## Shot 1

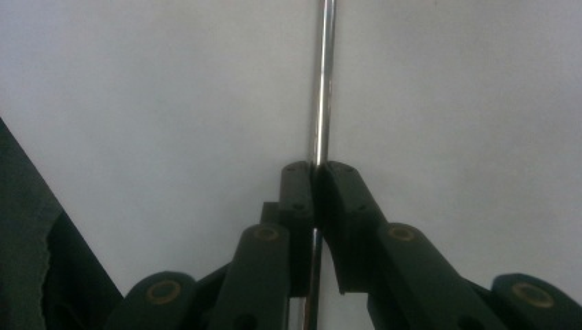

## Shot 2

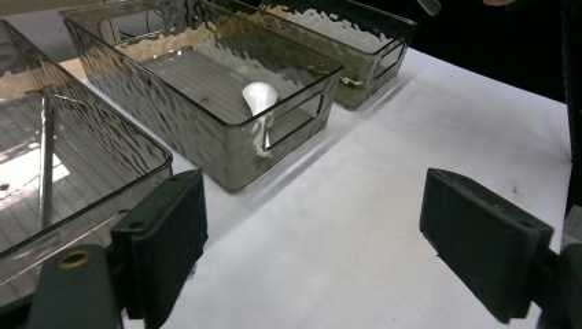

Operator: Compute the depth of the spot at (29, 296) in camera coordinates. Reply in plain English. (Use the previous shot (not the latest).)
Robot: It's about 16.3 centimeters away.
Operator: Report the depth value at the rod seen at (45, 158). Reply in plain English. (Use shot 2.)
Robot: Close to 26.0 centimeters.
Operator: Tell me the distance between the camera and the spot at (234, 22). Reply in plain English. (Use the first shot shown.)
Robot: It's roughly 10.4 centimeters from the lens.
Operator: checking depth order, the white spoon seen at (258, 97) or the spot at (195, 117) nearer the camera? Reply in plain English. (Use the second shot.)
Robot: The spot at (195, 117), by the look of it.
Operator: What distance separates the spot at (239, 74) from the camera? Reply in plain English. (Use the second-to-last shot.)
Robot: Roughly 10.6 centimeters from the viewpoint.
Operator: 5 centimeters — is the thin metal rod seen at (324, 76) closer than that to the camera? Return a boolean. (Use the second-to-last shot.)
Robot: False
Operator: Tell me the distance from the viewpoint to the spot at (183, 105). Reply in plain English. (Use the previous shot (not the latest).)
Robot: Somewhere near 10.8 centimeters.
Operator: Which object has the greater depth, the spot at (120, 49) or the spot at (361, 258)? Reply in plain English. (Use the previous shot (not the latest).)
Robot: The spot at (120, 49).
